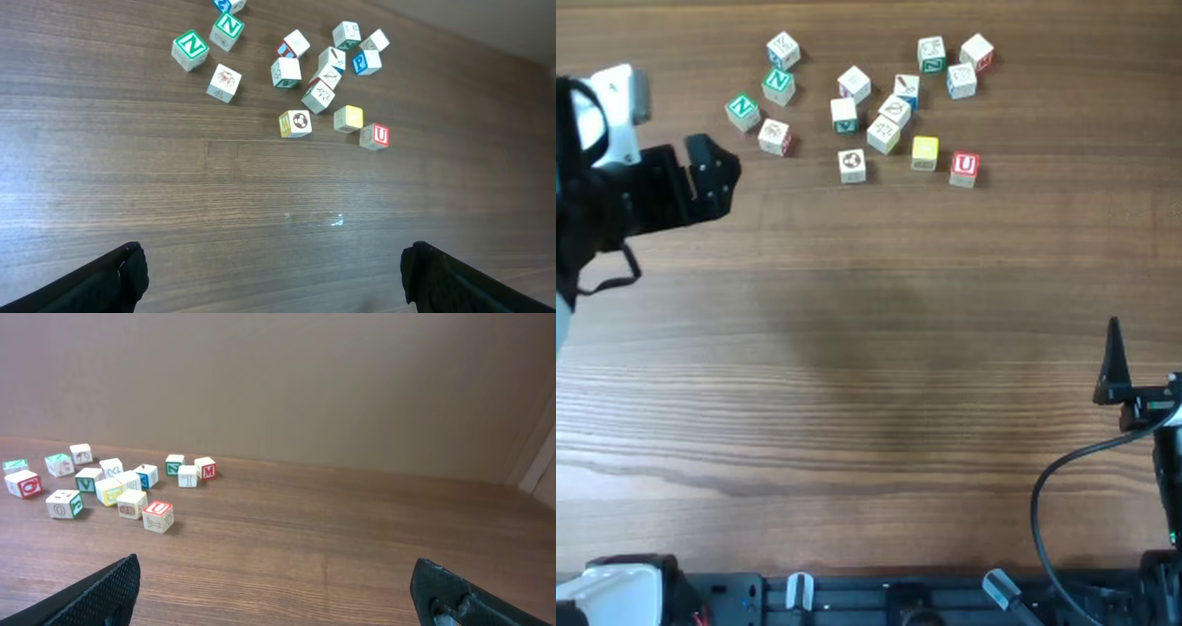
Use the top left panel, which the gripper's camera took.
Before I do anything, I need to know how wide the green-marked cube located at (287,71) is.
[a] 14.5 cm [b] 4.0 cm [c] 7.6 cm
b
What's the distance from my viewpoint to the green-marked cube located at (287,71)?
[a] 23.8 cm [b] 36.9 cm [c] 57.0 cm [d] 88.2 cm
b
